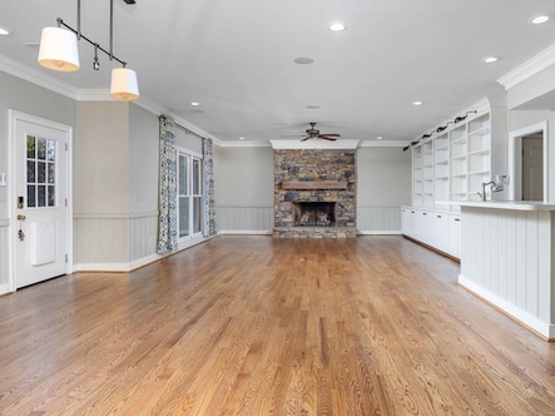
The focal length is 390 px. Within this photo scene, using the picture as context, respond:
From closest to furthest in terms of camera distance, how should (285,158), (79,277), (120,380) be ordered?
(120,380)
(79,277)
(285,158)

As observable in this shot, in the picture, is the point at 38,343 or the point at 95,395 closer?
the point at 95,395

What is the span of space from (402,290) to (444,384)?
7.15 feet

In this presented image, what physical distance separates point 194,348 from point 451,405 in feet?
5.51

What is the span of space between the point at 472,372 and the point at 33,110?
17.1ft

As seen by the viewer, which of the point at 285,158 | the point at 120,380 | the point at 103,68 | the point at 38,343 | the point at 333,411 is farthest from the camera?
the point at 285,158

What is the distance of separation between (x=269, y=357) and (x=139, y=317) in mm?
1474

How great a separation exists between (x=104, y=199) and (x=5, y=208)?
1.25 meters

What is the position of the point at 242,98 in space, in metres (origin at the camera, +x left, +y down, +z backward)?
(0.50, -1.61, -5.67)

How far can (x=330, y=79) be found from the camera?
471 cm

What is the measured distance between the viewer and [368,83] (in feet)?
15.9

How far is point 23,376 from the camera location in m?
2.45

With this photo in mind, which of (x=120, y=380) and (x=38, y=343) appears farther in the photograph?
(x=38, y=343)

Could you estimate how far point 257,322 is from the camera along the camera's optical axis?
3286 millimetres

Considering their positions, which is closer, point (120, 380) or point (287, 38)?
point (120, 380)

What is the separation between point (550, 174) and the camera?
457cm

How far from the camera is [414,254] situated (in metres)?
6.74

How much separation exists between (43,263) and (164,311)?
7.36 feet

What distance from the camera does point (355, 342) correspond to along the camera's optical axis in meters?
2.79

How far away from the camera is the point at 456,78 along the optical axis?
451cm

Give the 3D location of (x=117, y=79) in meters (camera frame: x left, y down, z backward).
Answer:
(1.07, -0.87, -2.67)

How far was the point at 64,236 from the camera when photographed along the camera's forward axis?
5.40 m

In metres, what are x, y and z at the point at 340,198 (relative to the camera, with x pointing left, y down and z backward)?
(-1.64, -0.25, -9.90)
